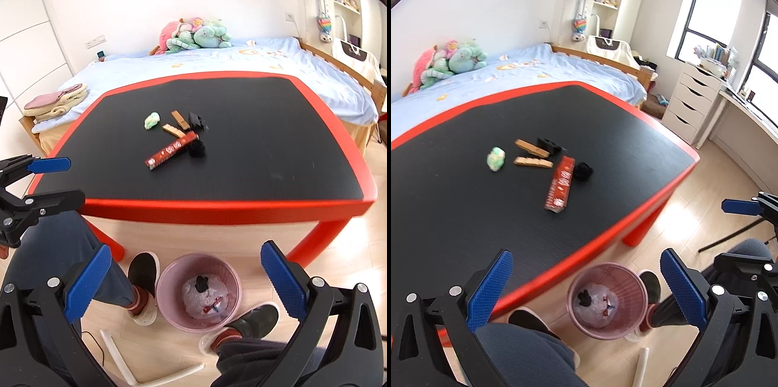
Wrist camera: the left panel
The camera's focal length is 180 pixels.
Query: nearer the camera? the pink bin at (200, 298) or the green-white crumple at (152, 120)
Result: the green-white crumple
Query: Say the depth of the black box at (195, 120). Say it as you would aloud.
Result: thirty-two centimetres
Query: How far apart, point to point, are the black wad at (197, 149) and the pink bin at (200, 298)? Say it as you would aloud.
Result: forty-nine centimetres
